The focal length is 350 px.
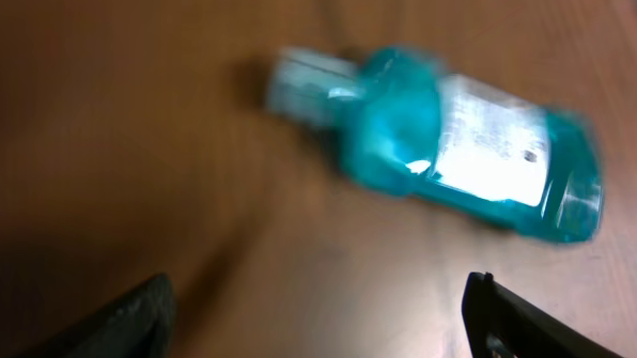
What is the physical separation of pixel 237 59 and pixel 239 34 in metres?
0.01

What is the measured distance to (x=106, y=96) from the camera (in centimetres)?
16.8

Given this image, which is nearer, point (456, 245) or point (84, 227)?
point (84, 227)

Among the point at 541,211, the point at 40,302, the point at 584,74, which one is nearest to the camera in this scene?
the point at 40,302

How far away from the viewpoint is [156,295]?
8.3 centimetres

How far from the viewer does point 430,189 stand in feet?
0.55

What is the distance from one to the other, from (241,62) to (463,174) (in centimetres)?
12.8

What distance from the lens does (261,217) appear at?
0.564 feet

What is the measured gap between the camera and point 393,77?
0.542ft

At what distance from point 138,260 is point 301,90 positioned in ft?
0.35

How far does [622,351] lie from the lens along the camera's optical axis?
20.2cm

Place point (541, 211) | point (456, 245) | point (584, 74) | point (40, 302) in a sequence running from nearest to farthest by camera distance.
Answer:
point (40, 302) < point (541, 211) < point (456, 245) < point (584, 74)

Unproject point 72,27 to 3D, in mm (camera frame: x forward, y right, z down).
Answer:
(172, -124, -76)

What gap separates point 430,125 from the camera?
163mm

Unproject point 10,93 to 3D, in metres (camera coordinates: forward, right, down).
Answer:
(0.158, -0.143, -0.040)

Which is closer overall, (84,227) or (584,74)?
(84,227)

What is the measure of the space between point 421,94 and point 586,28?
190 millimetres

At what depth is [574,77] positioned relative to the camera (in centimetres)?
24.3

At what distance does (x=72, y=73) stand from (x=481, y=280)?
0.20 meters

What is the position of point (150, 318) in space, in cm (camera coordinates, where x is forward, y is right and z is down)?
(7.7, -3.8, 3.1)

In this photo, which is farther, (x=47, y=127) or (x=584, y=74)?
(x=584, y=74)

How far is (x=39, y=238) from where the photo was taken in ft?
0.48

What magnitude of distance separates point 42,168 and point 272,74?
0.12 m
